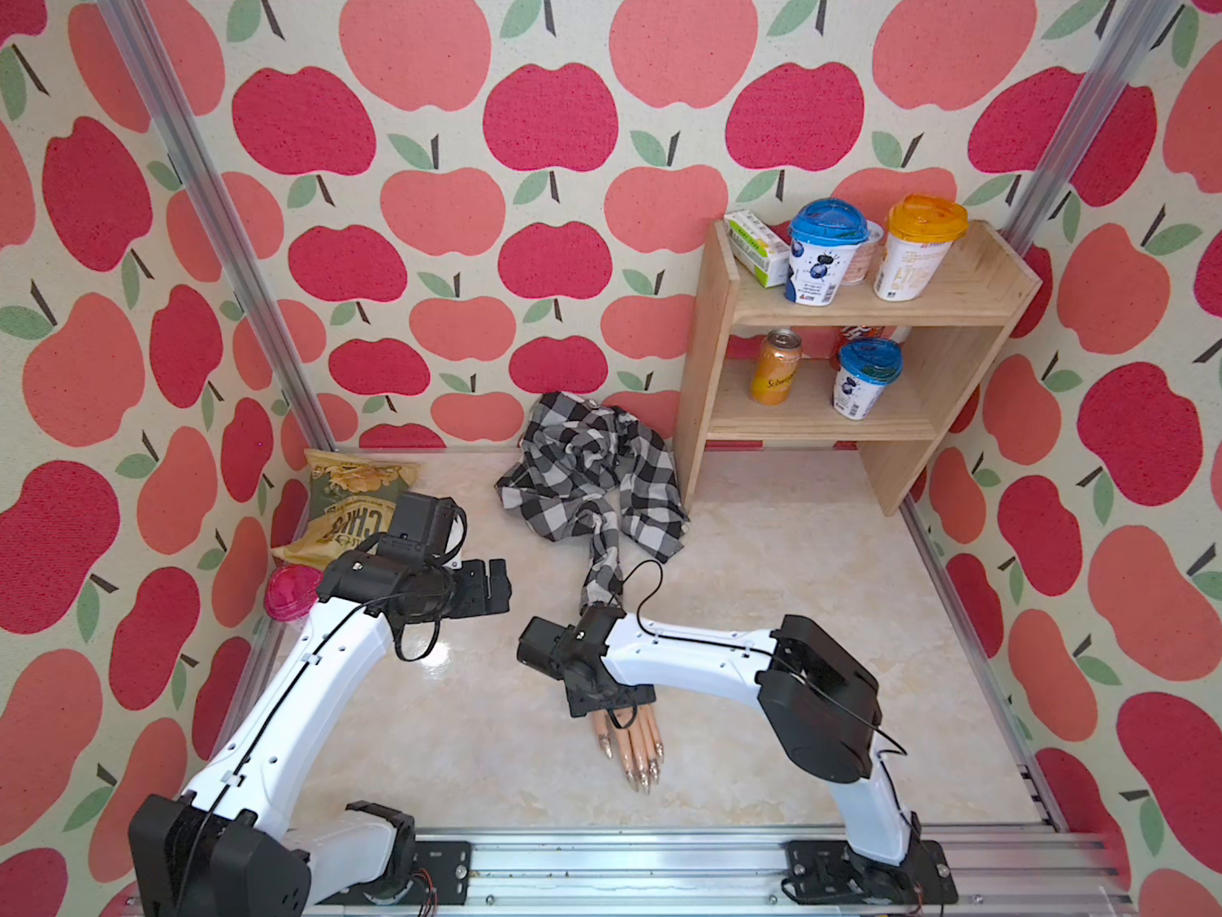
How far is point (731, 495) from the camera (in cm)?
116.2
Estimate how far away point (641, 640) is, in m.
0.61
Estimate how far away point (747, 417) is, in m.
0.99
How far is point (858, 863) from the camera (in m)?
0.67
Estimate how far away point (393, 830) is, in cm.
64.8
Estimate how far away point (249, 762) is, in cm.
42.2
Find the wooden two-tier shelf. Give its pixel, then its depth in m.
(971, 294), 0.829 m
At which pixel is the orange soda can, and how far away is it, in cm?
(777, 356), 93.3 cm
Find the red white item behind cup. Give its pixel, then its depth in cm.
(898, 333), 106.0 cm
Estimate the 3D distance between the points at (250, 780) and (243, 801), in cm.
1.4
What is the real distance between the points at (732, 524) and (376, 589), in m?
0.77
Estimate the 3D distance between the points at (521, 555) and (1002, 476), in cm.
80.8
